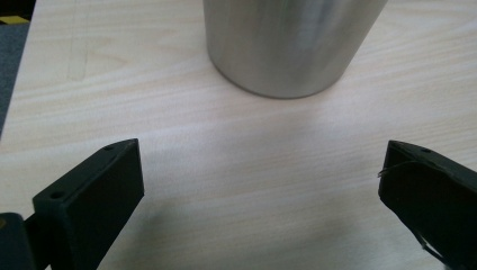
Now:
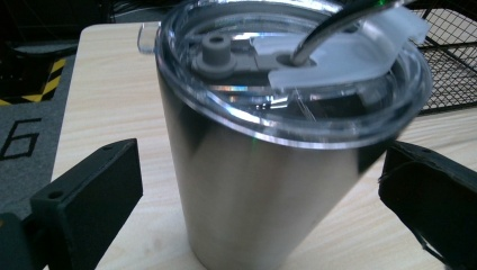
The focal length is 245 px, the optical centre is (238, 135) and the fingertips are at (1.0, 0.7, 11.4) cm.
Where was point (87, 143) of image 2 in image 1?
out of view
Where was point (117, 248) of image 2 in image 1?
[118, 59]
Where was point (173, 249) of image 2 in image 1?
[190, 64]
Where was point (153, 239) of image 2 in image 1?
[164, 53]
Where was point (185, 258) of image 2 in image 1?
[204, 73]
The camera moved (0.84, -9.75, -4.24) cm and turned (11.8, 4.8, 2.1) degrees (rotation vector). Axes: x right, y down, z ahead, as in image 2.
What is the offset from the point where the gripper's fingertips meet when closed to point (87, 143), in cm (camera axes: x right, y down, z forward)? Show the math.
Match in image 1: out of view, so can't triangulate
Depth ≈ 24.5 cm
Right of the camera ≈ -15.3 cm
Down from the camera ≈ 0.8 cm
From the fingertips = (right, down, depth) − fingertips = (-15.3, 0.8, 24.5) − (1.0, 0.7, 11.4) = (-16.3, 0.1, 13.1) cm
Is that point where the fingertips would close? no
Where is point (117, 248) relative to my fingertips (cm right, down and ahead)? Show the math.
Match in image 1: (118, 59)
Lens distortion: small
Corrected for the turn = (118, 59) rotated by (-11.8, -4.8, -2.1) degrees = (95, 114)
Parallax in y = 114 − 248 = -134 px
Pixels from centre = 114 − 135 = -21 px
Depth = (focal length × move down − pixels from centre × move ahead) / parallax = (245 × (-9.75) − (-21) × (-4.24)) / (-134) = (-2388.75 − 89.04) / (-134) = -2477.79 / (-134) = 18.5 cm
Right of the camera = (x − centre x) × depth / focal length = (117 − 238) × 18.5 / 245 = -9.1 cm
Down from the camera = (y − centre y) × depth / focal length = (248 − 135) × 18.5 / 245 = 8.5 cm
From the fingertips = (right, down, depth) − fingertips = (-9.1, 8.5, 18.5) − (1.0, 0.7, 11.4) = (-10.1, 7.8, 7.1) cm
Is that point where the fingertips would close? no
